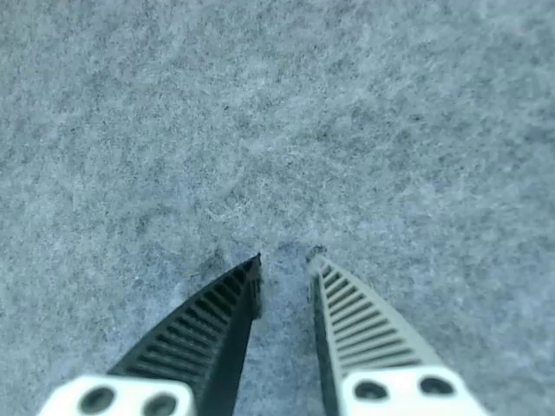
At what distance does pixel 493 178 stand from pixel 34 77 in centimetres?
19.4

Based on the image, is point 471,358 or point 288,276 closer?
point 471,358

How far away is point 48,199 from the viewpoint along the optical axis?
17.7cm

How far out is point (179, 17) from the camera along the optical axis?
5.87 inches

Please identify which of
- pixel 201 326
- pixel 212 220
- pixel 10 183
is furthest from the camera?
pixel 10 183

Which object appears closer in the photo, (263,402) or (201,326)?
(201,326)

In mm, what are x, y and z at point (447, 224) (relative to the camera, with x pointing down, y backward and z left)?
(5, -112, -48)

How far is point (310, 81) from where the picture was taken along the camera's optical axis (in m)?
0.128

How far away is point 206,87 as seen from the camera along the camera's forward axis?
14.4 centimetres

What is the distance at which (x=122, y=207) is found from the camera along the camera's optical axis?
0.160 meters

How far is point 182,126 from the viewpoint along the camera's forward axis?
14.8 cm

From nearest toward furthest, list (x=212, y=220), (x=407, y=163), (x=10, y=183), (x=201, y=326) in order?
(x=201, y=326) → (x=407, y=163) → (x=212, y=220) → (x=10, y=183)

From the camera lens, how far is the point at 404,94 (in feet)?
0.382

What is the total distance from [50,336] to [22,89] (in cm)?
11.6

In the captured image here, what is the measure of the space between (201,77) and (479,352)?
127 mm

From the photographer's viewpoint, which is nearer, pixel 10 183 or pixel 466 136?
pixel 466 136

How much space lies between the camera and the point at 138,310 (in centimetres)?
15.7

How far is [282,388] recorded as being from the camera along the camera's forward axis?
13.2 cm

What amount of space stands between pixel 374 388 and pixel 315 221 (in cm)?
6.1

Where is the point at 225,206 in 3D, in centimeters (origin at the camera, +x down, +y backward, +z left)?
(0.0, -14.0, 1.9)

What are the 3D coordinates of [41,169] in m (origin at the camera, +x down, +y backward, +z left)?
(-0.017, -0.179, 0.108)

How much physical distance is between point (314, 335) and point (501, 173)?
0.238 feet

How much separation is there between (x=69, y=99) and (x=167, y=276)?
3.59 inches
